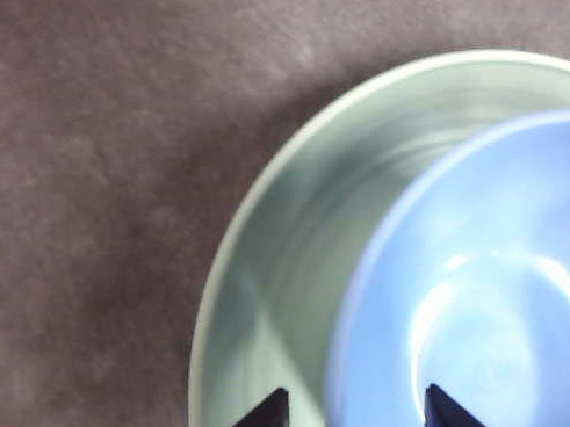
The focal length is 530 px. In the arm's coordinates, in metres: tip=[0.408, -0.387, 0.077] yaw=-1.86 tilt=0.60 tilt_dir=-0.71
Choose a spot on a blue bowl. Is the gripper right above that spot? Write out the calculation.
Blue bowl: at (540, 280)
Where the gripper would land: (348, 399)
Gap right in the image ≈ 0.069 m
Gap up in the image ≈ 0.037 m
Image right, in the arm's axes = (cos(yaw), sin(yaw)) = (cos(-1.86), sin(-1.86)) = (-0.285, -0.958)
Image up, in the arm's axes = (-sin(yaw), cos(yaw)) = (0.958, -0.285)
Move = gap right × image right + gap up × image up = 0.069 × (-0.285, -0.958) + 0.037 × (0.958, -0.285) = (0.016, -0.077) m
Target = tip + move = (0.408, -0.387) + (0.016, -0.077) = (0.424, -0.464) m
Distance to move = √(0.016² + (-0.077)²) = 0.079 m
Lined up (within 0.02 m)? 0.079 ≥ 0.02, so no
